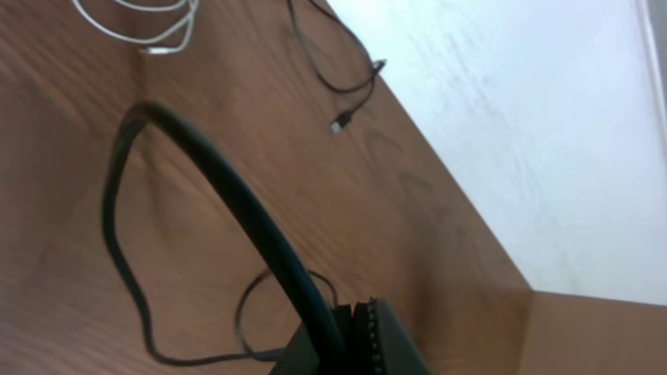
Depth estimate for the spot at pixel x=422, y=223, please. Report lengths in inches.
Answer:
28.7 inches
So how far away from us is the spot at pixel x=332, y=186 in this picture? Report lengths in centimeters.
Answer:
56.9 centimeters
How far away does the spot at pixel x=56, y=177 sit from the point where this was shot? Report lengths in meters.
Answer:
0.343 meters
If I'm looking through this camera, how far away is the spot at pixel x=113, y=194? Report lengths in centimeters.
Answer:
37.1 centimeters
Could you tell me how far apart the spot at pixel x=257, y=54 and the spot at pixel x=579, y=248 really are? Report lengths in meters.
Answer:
0.785 meters
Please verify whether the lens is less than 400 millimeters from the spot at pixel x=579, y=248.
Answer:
no
